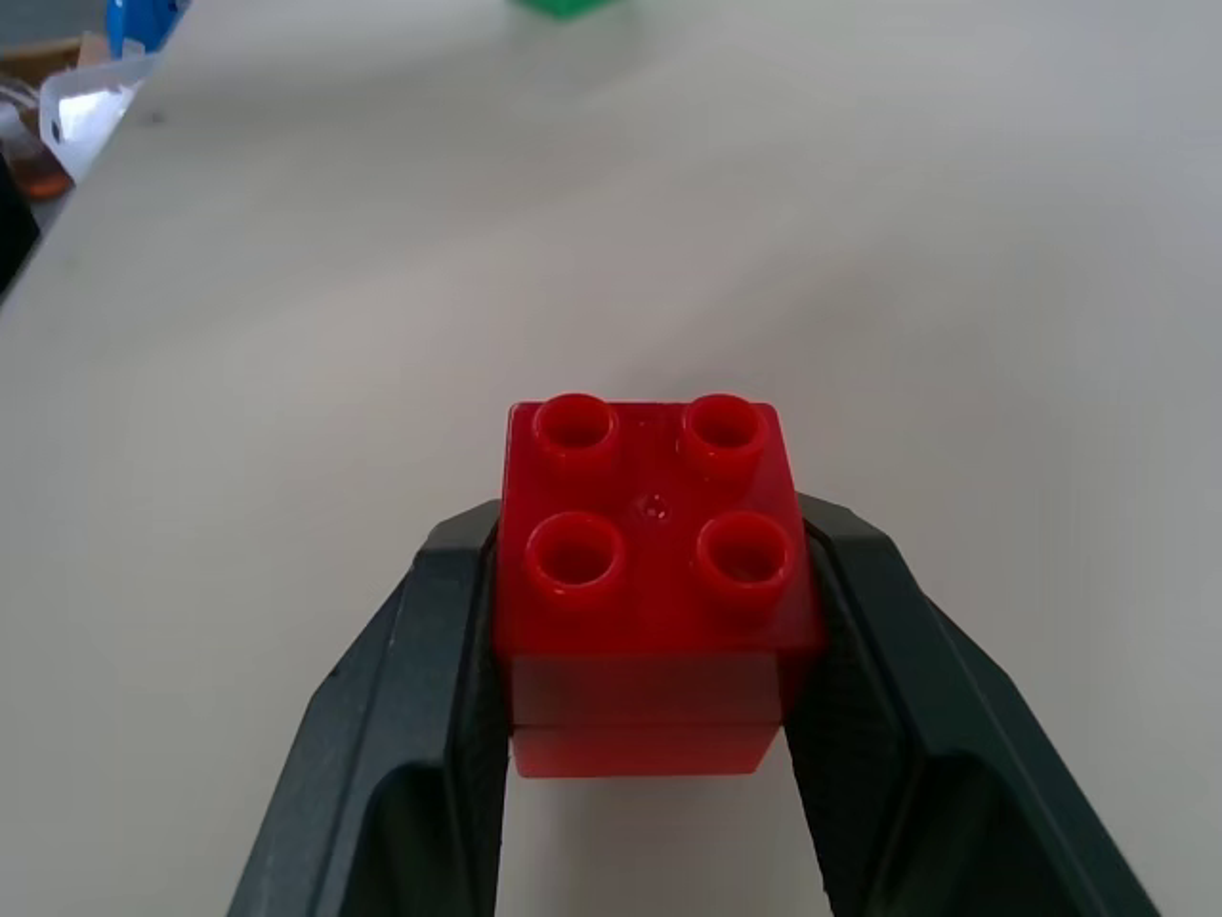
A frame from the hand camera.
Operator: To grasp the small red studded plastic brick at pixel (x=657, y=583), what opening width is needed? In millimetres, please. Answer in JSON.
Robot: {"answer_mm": 30}
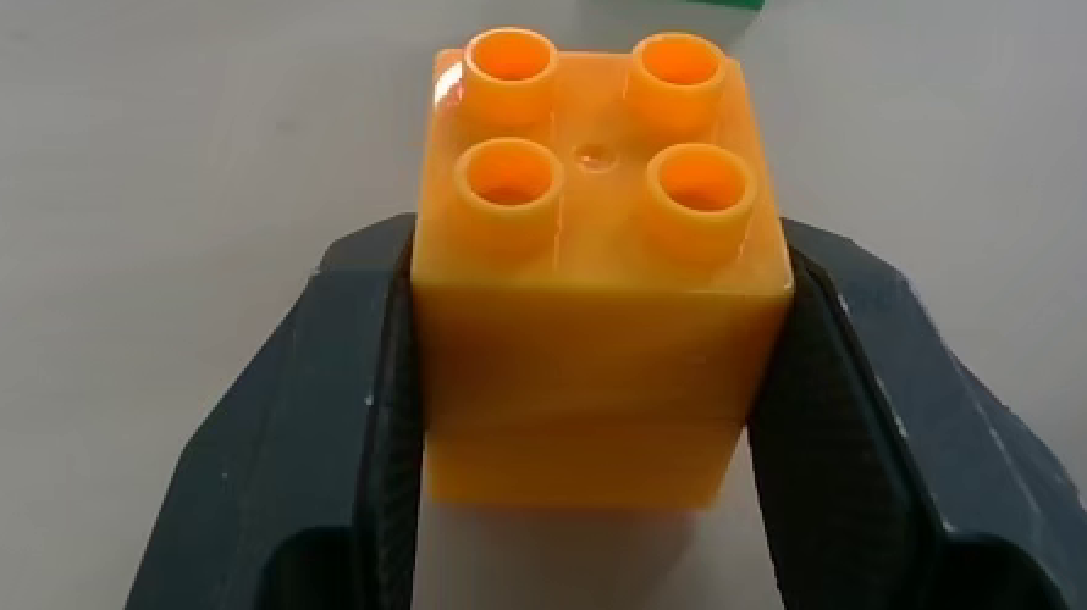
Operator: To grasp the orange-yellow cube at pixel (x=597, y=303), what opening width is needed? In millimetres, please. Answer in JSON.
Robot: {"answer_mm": 30}
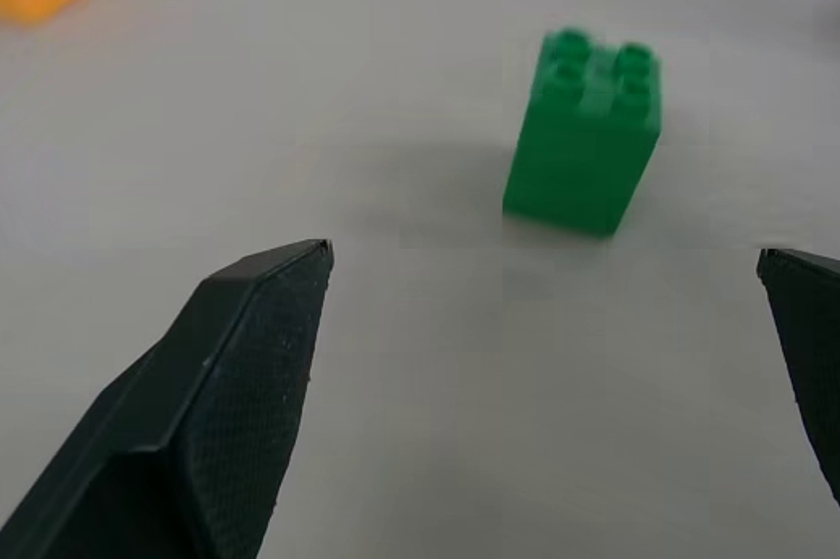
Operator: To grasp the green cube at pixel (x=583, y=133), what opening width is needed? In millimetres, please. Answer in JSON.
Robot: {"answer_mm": 30}
